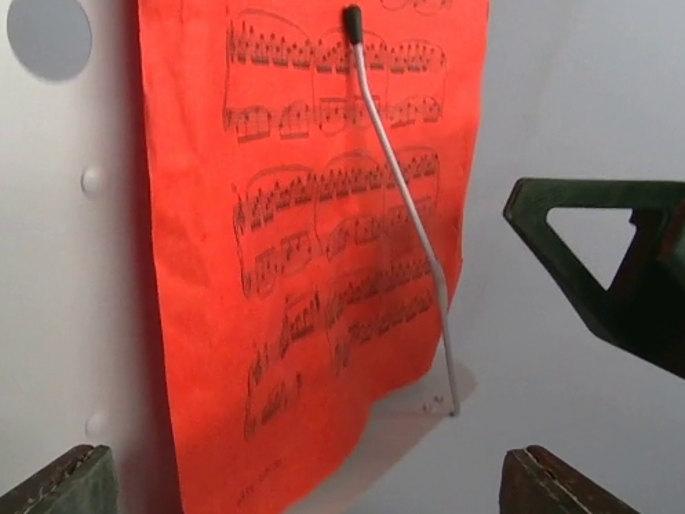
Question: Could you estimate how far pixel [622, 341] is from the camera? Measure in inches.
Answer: 8.6 in.

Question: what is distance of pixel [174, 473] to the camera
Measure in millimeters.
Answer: 180 mm.

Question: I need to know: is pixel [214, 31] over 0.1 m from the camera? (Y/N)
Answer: Y.

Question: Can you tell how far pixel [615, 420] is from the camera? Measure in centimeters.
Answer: 67.5 cm.

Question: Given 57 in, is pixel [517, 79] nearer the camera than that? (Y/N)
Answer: Y.

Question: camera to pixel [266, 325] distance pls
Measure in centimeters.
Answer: 18.5 cm.

